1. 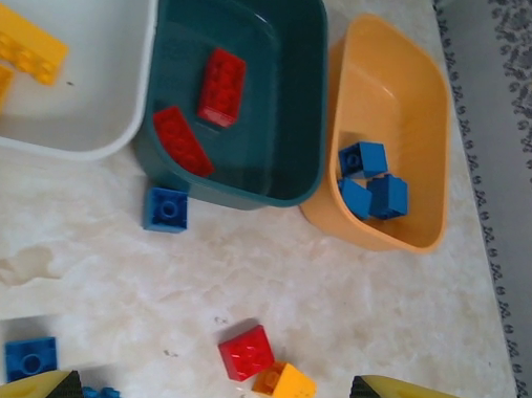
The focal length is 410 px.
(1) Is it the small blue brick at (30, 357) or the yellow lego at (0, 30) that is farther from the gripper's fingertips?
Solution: yellow lego
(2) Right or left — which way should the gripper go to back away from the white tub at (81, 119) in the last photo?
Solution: right
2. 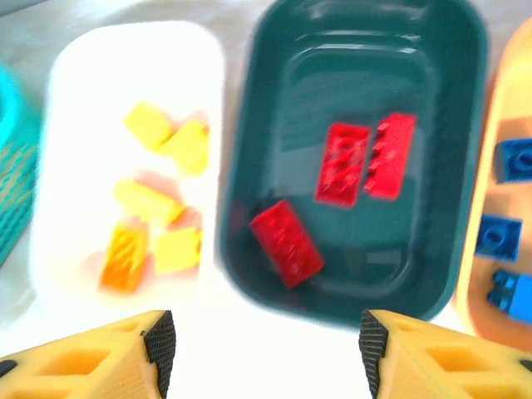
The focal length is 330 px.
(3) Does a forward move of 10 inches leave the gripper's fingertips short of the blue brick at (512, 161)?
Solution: No
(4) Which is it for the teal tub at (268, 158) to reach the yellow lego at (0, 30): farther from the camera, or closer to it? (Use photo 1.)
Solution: closer
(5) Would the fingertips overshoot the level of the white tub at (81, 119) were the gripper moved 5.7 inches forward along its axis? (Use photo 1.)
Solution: No
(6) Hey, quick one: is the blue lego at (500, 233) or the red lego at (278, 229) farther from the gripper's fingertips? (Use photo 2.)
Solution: blue lego
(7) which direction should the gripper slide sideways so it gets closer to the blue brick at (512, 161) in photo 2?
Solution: right
